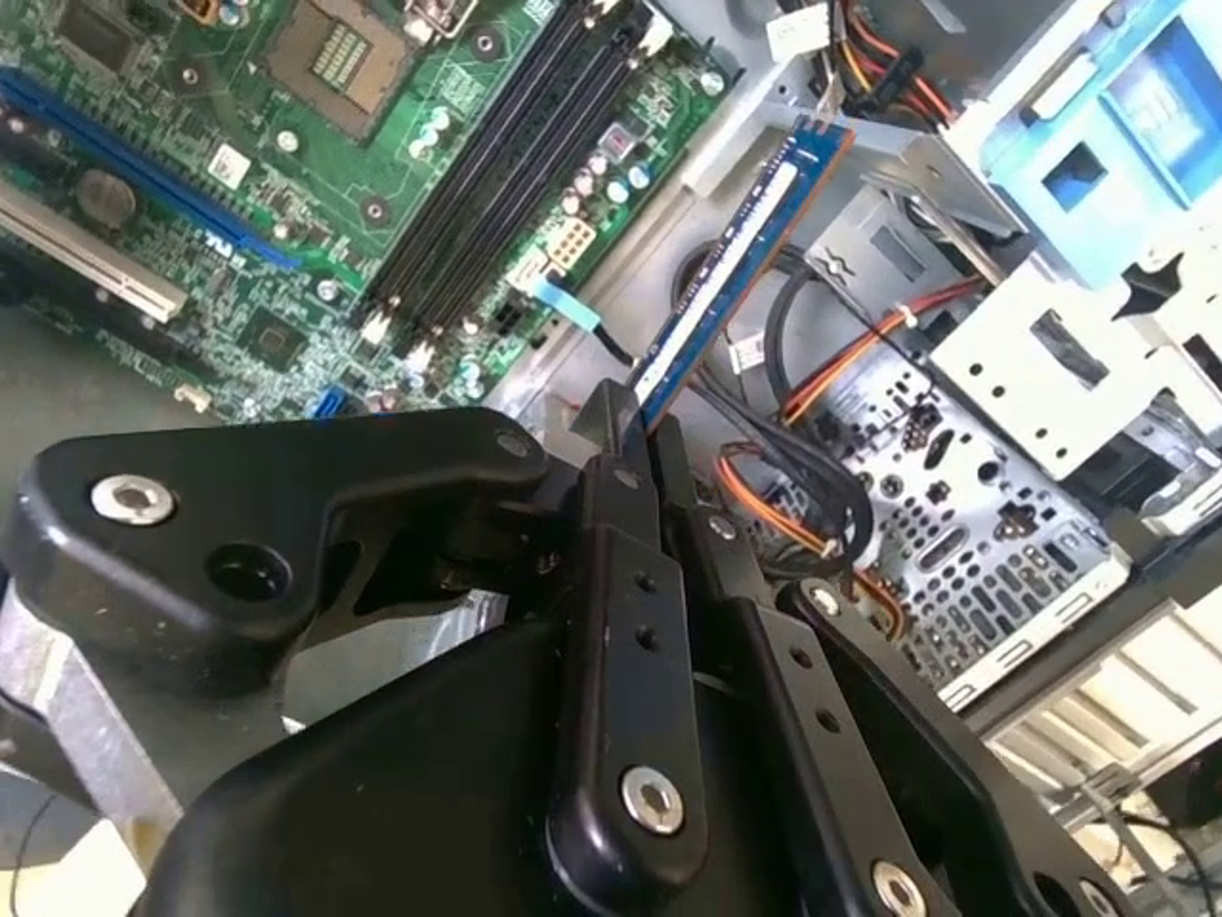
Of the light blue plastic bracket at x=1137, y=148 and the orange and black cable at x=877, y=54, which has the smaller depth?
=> light blue plastic bracket
